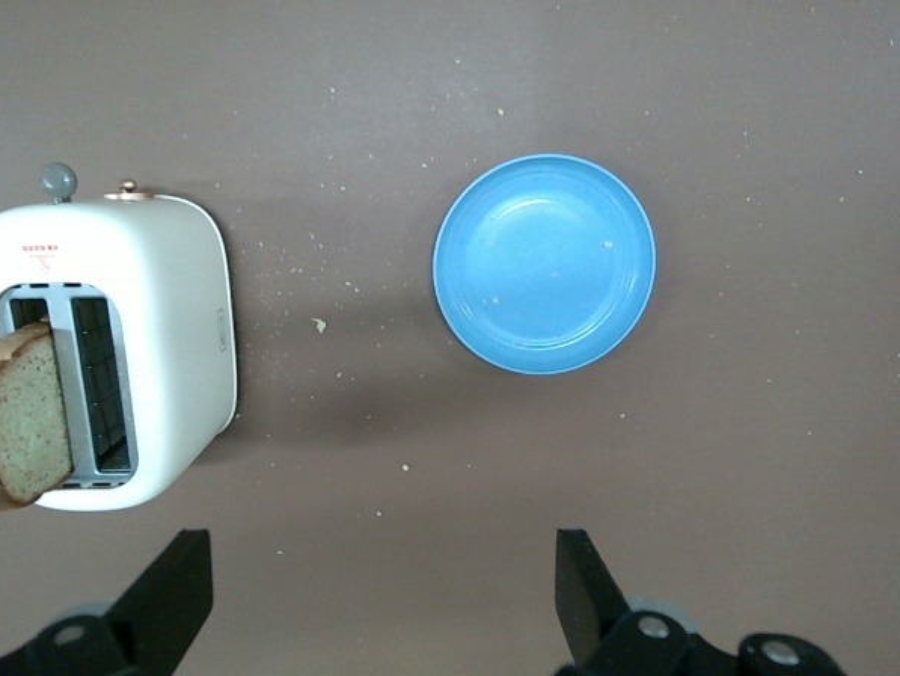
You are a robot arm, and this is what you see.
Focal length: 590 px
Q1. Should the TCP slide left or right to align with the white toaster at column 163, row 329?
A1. Should be left.

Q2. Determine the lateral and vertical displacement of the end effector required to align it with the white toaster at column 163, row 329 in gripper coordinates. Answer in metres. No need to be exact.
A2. It's 0.17 metres left and 0.03 metres up.

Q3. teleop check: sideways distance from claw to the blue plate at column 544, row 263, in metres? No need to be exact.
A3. It comes to 0.12 metres right.

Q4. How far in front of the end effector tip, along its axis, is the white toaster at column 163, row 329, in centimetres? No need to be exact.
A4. 25 centimetres ahead.

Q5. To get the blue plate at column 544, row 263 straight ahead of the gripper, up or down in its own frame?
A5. The gripper should go up.

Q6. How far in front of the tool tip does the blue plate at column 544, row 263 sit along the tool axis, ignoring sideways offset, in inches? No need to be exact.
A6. Looks like 15 inches.

